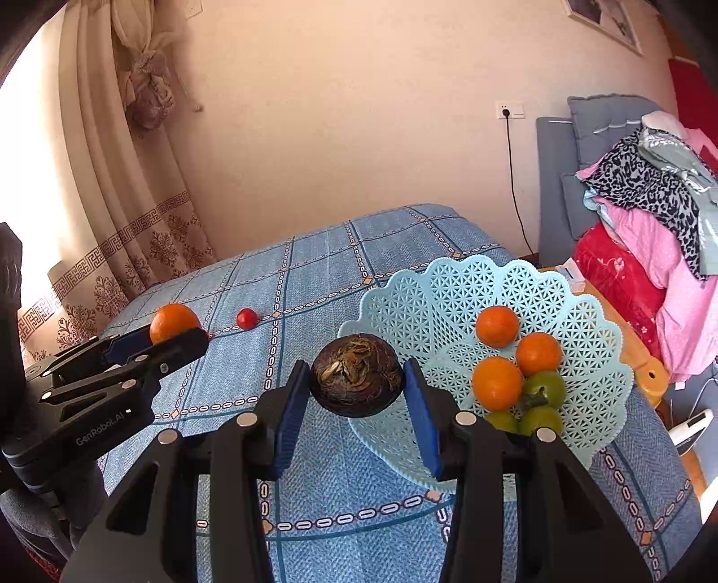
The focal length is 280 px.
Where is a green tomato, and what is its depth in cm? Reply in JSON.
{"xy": [544, 415], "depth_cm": 12.7}
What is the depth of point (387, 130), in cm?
101.1
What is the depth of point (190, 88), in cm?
76.3
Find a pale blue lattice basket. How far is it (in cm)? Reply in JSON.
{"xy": [425, 314], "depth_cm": 24.9}
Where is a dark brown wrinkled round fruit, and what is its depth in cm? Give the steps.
Location: (357, 375)
Endpoints: (312, 375), (403, 375)
Span in pixels = 403 - 312 = 91 px
True span ≈ 3.8 cm
Depth = focal length × true span / span in pixels = 280 × 3.8 / 91 = 11.7 cm
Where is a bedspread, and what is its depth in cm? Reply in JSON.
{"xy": [342, 517], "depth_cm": 14.3}
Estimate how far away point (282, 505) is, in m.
0.16
